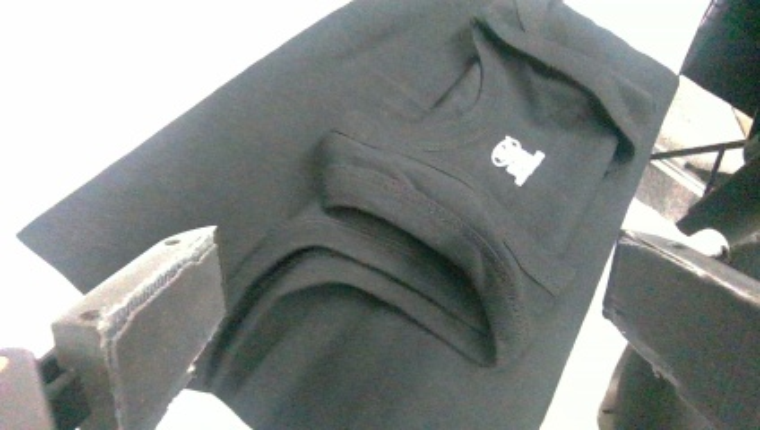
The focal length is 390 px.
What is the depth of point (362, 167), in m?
0.164
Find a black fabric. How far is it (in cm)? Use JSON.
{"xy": [413, 262], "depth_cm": 17.6}
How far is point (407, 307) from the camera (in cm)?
17.4
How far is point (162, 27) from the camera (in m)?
0.220
